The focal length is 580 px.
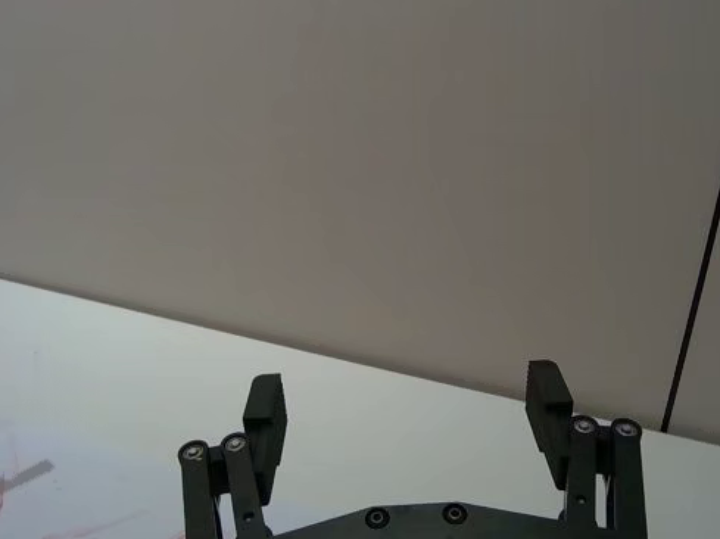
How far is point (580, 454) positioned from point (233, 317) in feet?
1.43

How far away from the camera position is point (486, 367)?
1.499 ft

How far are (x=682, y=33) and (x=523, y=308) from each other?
8.15 inches

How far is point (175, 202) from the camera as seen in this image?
508 mm

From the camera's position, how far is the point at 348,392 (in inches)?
18.36

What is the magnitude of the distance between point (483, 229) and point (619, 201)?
9.2cm

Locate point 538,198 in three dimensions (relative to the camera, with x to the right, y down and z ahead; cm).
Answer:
(12.0, -4.8, 38.2)

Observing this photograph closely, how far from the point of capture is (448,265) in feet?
1.42

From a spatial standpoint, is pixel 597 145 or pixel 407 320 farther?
pixel 407 320

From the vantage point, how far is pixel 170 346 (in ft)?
1.71

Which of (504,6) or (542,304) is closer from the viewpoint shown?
(504,6)

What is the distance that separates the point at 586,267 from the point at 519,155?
9.1 cm

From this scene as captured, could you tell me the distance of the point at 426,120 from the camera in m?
0.39

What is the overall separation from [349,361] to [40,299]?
0.32 meters

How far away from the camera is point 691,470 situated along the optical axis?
38.2cm

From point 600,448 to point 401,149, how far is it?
0.975ft

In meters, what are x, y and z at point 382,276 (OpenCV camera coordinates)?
(0.018, 0.005, 0.458)

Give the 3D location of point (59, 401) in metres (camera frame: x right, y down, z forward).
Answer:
(-0.229, 0.100, 0.459)

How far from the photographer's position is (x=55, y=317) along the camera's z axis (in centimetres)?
56.4

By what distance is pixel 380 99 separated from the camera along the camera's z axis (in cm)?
39.5

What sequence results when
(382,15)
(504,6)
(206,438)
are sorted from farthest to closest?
(206,438)
(382,15)
(504,6)

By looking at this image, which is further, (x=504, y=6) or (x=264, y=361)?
(x=264, y=361)

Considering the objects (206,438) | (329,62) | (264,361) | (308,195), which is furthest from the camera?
(264,361)
